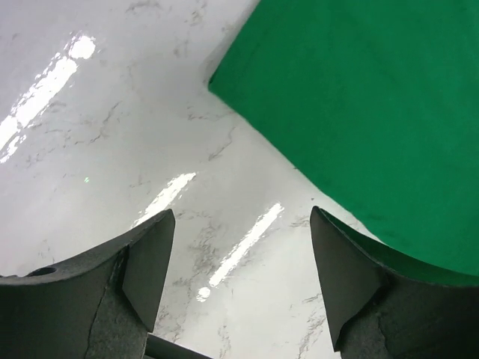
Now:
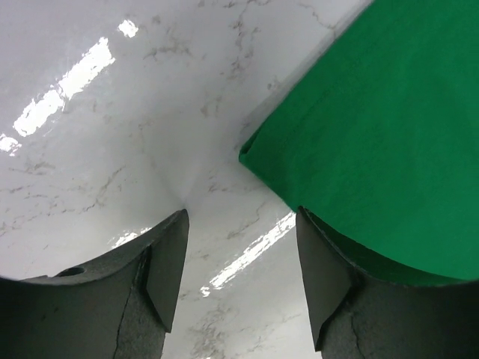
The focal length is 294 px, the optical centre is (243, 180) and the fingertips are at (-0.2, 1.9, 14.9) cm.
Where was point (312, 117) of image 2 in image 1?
[259, 51]
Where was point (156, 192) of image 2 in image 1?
[147, 123]
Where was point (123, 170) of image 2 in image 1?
[120, 104]
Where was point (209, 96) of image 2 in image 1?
[179, 40]
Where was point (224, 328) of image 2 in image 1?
[218, 244]
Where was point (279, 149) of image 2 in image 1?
[237, 78]
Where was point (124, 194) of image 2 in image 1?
[122, 125]
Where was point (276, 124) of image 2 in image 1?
[232, 59]
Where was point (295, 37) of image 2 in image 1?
out of view
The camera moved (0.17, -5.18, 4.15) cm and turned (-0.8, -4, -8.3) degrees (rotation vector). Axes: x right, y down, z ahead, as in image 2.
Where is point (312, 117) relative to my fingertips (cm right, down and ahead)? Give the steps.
In image 1: (259, 51)
Lens distortion: small
Corrected for the turn = (259, 51) rotated by (0.8, 4, 8.3) degrees = (299, 50)
Parallax in y = 50 - 117 = -67 px
Pixels from centre = 50 - 180 = -130 px
Depth = (focal length * move down - pixels from centre * move ahead) / parallax = (294 * (-5.18) - (-130) * 4.15) / (-67) = (-1522.92 - (-539.5)) / (-67) = -983.42 / (-67) = 14.7 cm
Right of the camera = (x - centre x) * depth / focal length = (312 - 243) * 14.7 / 294 = 3.4 cm
Down from the camera = (y - centre y) * depth / focal length = (117 - 180) * 14.7 / 294 = -3.1 cm
Offset = (right, down, depth) - fingertips = (3.4, -3.1, 14.7) - (-0.2, 1.9, 14.9) = (3.6, -5.0, -0.2) cm
Between the fingers? no
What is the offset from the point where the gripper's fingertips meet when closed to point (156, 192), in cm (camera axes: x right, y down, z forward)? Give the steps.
In image 1: (147, 123)
Lens distortion: small
Corrected for the turn = (147, 123) rotated by (0.8, 4, 8.3) degrees = (178, 108)
Parallax in y = 108 - 192 = -84 px
Pixels from centre = 108 - 180 = -72 px
Depth = (focal length * move down - pixels from centre * move ahead) / parallax = (294 * (-5.18) - (-72) * 4.15) / (-84) = (-1522.92 - (-298.8)) / (-84) = -1224.12 / (-84) = 14.6 cm
Right of the camera = (x - centre x) * depth / focal length = (156 - 243) * 14.6 / 294 = -4.3 cm
Down from the camera = (y - centre y) * depth / focal length = (192 - 180) * 14.6 / 294 = 0.6 cm
Offset = (right, down, depth) - fingertips = (-4.3, 0.6, 14.6) - (-0.2, 1.9, 14.9) = (-4.1, -1.3, -0.3) cm
Between the fingers? maybe
